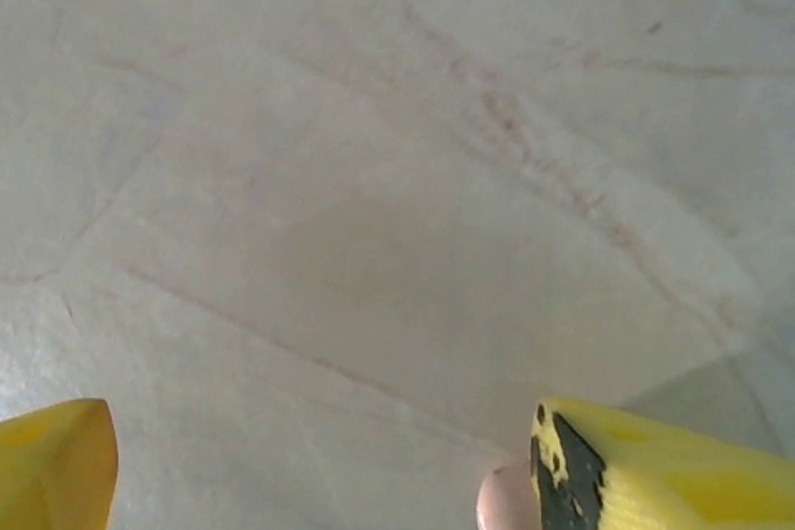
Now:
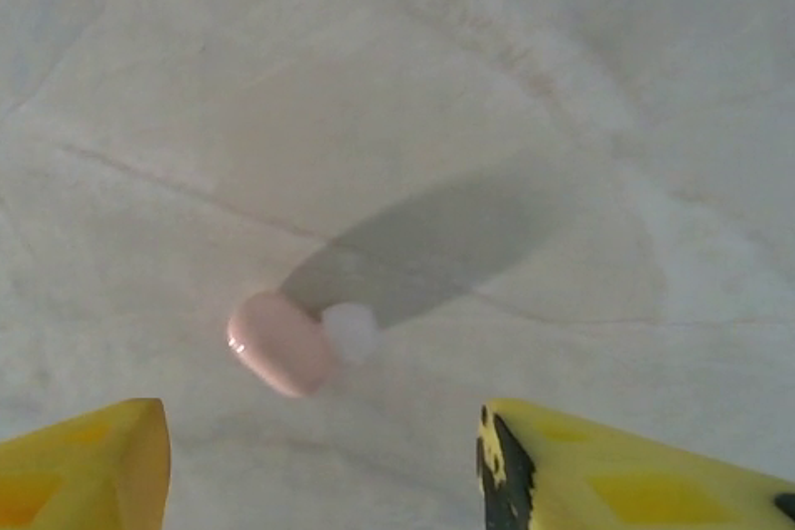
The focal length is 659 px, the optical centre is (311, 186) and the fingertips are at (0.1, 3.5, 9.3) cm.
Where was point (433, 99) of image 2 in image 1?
[494, 245]
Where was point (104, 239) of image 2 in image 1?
[161, 362]
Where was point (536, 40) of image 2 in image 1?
[614, 185]
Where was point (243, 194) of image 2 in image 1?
[292, 331]
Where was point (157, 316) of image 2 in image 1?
[211, 445]
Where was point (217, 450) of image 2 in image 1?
out of view
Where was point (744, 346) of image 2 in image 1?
out of view
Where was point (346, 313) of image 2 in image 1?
[402, 469]
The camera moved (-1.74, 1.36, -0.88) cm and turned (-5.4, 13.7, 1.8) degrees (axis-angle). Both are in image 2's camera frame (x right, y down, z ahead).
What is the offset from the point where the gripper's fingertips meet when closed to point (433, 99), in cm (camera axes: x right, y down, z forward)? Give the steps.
Same point in image 1: (494, 245)
Lens distortion: small
Corrected for the turn = (494, 245) rotated by (5.4, -13.7, -1.8) degrees = (332, 178)
Parallax in x = 332 - 433 = -101 px
Pixels from centre = 332 - 311 = 21 px
Depth = (focal length * move right - pixels from centre * move ahead) / parallax = (659 * (-1.74) - 21 * (-0.88)) / (-101) = (-1146.66 - (-18.48)) / (-101) = -1128.18 / (-101) = 11.2 cm
Right of the camera = (x - centre x) * depth / focal length = (433 - 311) * 11.2 / 659 = 2.1 cm
Down from the camera = (y - centre y) * depth / focal length = (99 - 186) * 11.2 / 659 = -1.5 cm
Offset = (right, down, depth) - fingertips = (2.1, -1.5, 11.2) - (0.1, 3.5, 9.3) = (2.0, -5.0, 1.9) cm
Between the fingers? no
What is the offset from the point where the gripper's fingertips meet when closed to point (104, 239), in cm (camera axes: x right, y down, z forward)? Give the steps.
Same point in image 1: (161, 362)
Lens distortion: small
Corrected for the turn = (161, 362) rotated by (5.4, -13.7, -1.8) degrees = (-7, 316)
Parallax in x = -7 - 104 = -111 px
Pixels from centre = -7 - 311 = -318 px
Depth = (focal length * move right - pixels from centre * move ahead) / parallax = (659 * (-1.74) - (-318) * (-0.88)) / (-111) = (-1146.66 - 279.84) / (-111) = -1426.5 / (-111) = 12.9 cm
Right of the camera = (x - centre x) * depth / focal length = (104 - 311) * 12.9 / 659 = -4.1 cm
Down from the camera = (y - centre y) * depth / focal length = (239 - 186) * 12.9 / 659 = 1.0 cm
Offset = (right, down, depth) - fingertips = (-4.1, 1.0, 12.9) - (0.1, 3.5, 9.3) = (-4.2, -2.5, 3.6) cm
Between the fingers? no
